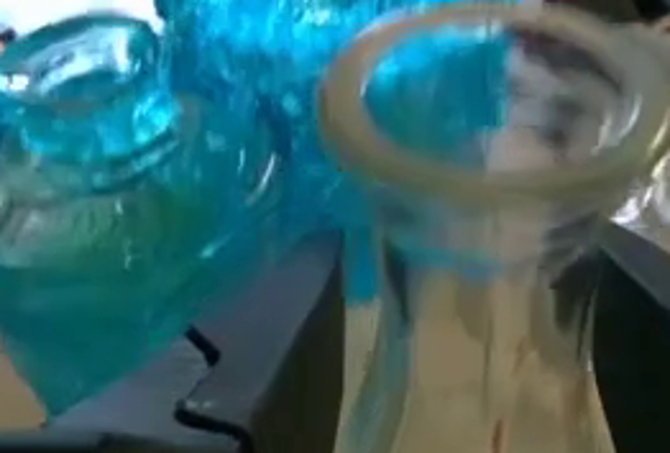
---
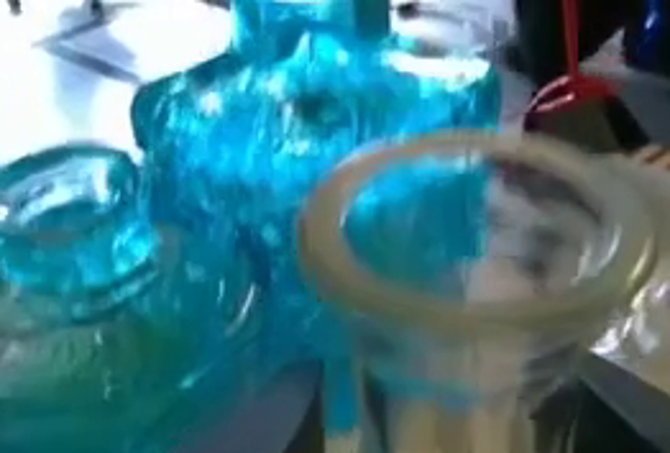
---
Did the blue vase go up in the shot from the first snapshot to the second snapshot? no
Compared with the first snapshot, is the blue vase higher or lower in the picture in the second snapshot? lower
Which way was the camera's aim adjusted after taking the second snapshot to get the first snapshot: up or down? down
